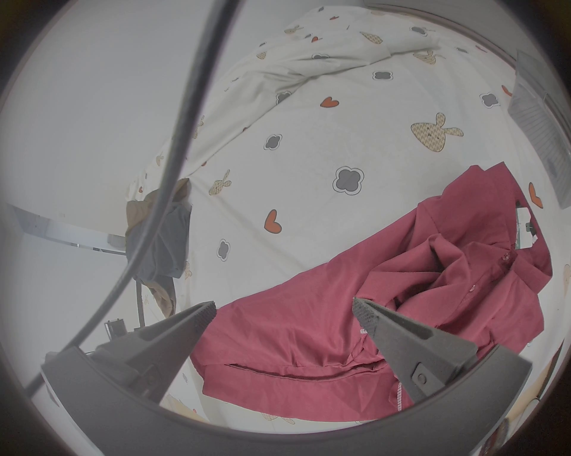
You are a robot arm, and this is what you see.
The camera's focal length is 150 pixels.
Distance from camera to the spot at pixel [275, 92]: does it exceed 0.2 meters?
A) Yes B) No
A
